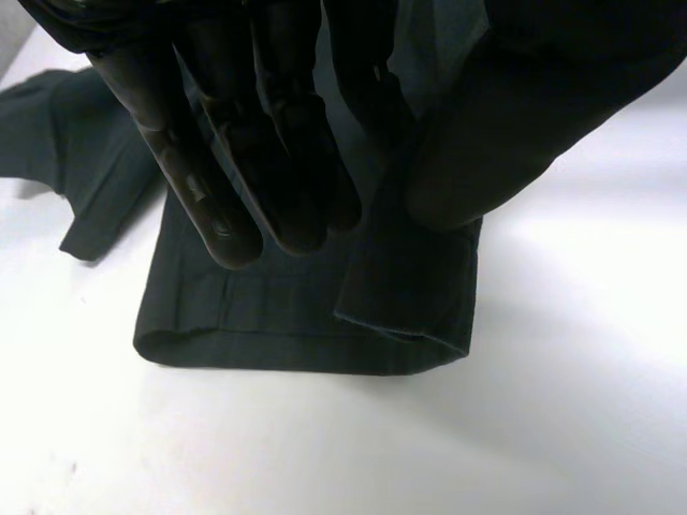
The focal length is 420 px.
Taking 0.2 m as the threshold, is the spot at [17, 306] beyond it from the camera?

Yes.

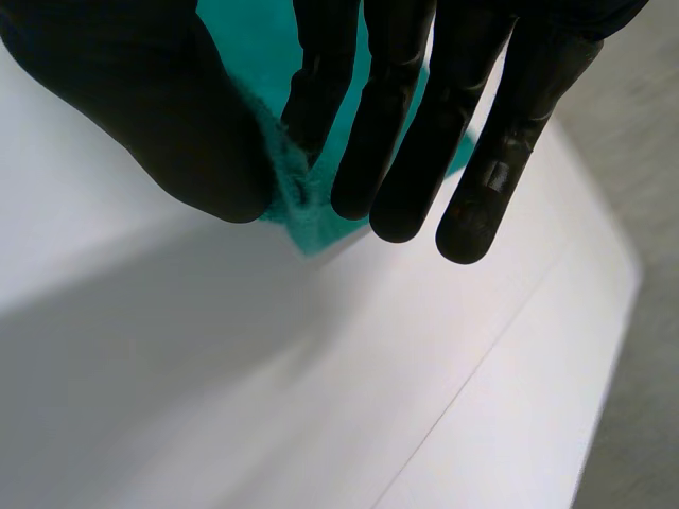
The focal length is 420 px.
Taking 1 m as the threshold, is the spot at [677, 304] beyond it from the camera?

No.

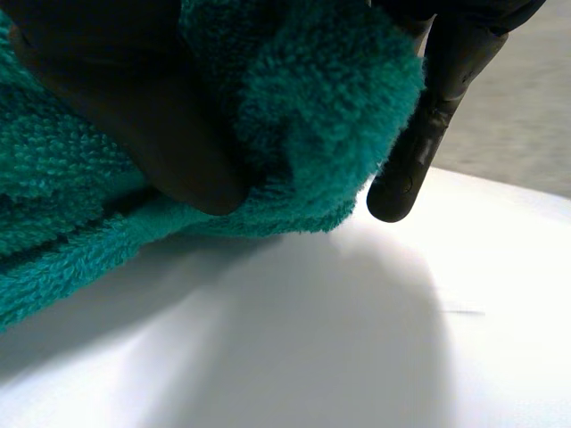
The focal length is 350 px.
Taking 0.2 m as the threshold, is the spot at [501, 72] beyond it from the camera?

Yes.

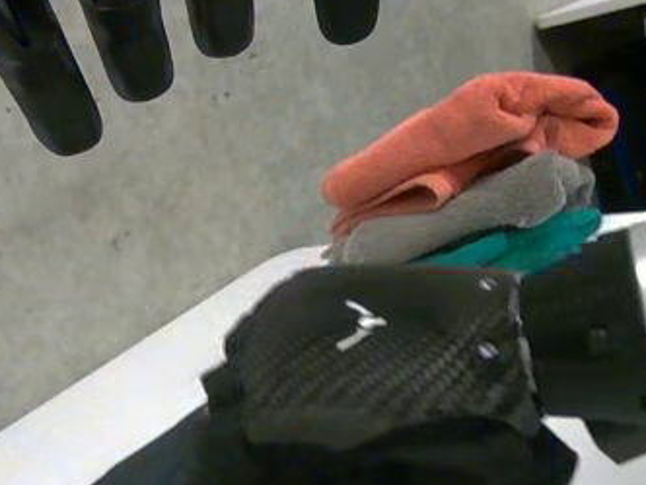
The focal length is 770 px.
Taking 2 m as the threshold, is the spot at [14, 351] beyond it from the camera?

No.

